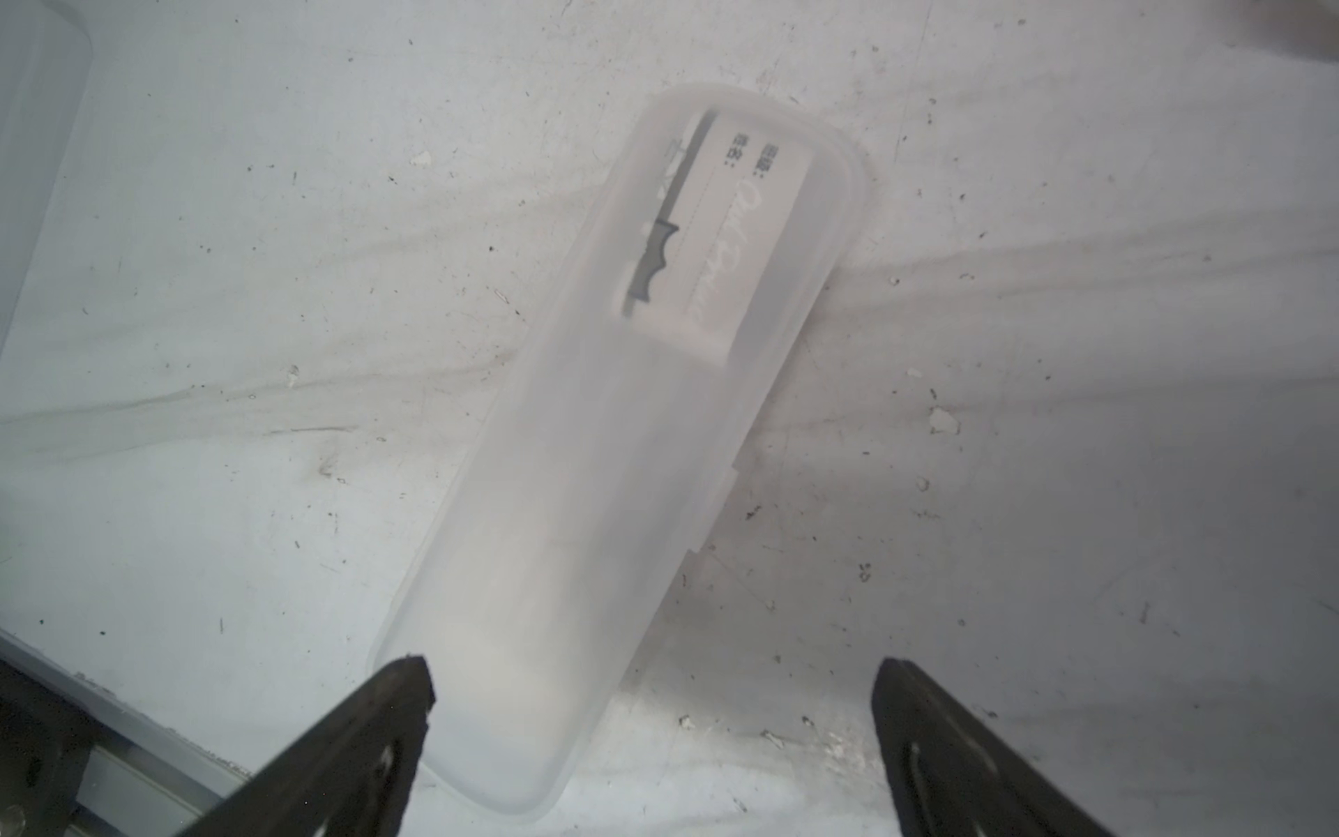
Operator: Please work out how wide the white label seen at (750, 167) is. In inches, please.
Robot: 1.4
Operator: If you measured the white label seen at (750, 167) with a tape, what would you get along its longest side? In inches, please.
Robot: 2.9
